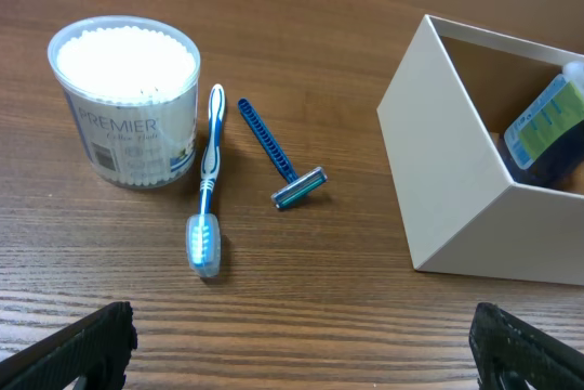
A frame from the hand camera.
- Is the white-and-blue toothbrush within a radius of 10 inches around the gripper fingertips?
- Yes.
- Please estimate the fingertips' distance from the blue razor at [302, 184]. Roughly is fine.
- 7 inches.
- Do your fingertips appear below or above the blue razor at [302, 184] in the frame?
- Below.
